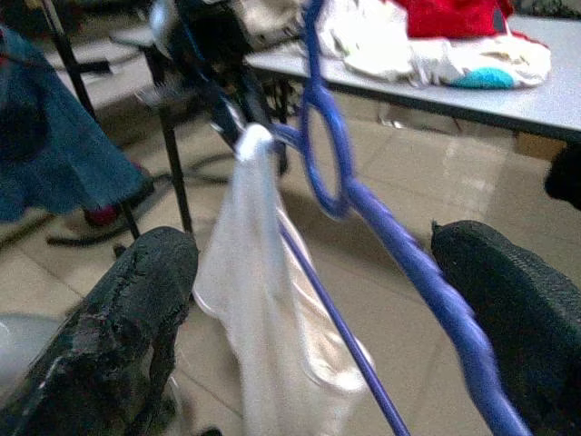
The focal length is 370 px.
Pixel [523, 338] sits 7 cm from the camera.
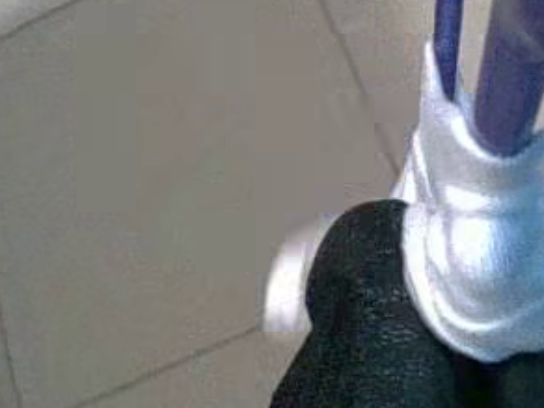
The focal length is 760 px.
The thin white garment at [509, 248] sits 6 cm from the camera.
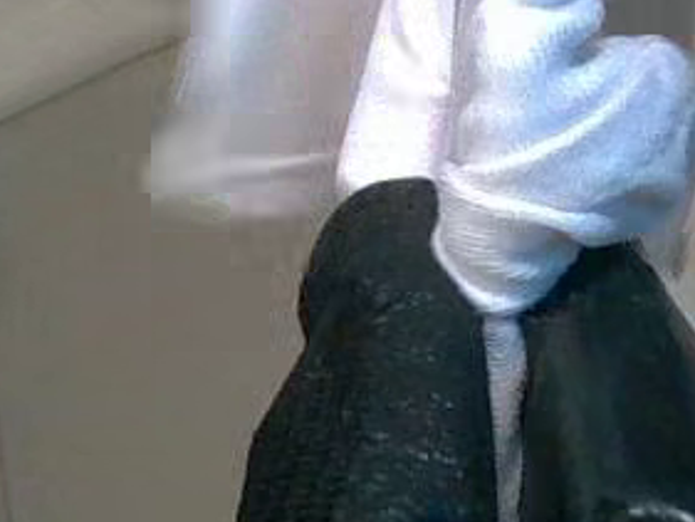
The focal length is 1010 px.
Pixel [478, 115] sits 7 cm from the camera.
